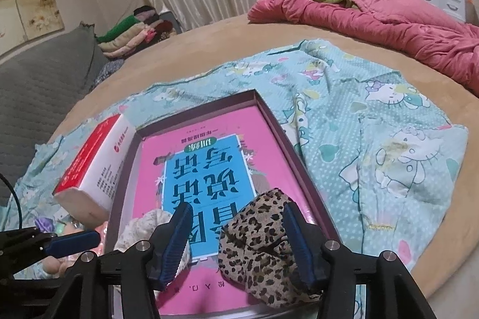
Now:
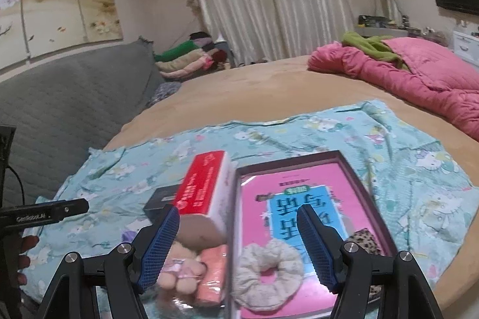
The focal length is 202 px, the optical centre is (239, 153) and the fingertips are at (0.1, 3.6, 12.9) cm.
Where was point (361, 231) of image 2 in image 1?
[268, 194]
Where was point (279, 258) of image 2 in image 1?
[150, 235]
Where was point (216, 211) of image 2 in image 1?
[94, 182]
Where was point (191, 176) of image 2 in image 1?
[83, 148]
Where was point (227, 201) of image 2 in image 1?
[116, 170]
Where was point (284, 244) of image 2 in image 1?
[163, 215]
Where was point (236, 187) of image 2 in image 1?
[134, 152]
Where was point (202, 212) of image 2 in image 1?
[76, 185]
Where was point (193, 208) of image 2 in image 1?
[71, 182]
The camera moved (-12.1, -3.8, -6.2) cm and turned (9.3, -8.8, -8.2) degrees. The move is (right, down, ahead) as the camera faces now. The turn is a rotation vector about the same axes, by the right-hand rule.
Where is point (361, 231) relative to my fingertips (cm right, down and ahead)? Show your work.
In image 1: (268, 194)
Lens distortion: too large to triangulate
Depth by eye ≈ 22.2 cm
Right of the camera ≈ 16.4 cm
Down from the camera ≈ 10.5 cm
From the fingertips = (right, down, depth) - fingertips = (16.4, 10.5, 22.2) - (0.1, 3.6, 12.9) = (16.3, 6.9, 9.3) cm
Would the fingertips close on that exact spot? no
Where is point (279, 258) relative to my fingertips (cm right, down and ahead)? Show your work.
In image 1: (150, 235)
Lens distortion: too large to triangulate
Depth by eye ≈ 23.3 cm
Right of the camera ≈ 5.0 cm
Down from the camera ≈ 13.6 cm
From the fingertips = (right, down, depth) - fingertips = (5.0, 13.6, 23.3) - (0.1, 3.6, 12.9) = (4.9, 10.0, 10.4) cm
Would the fingertips close on that exact spot? no
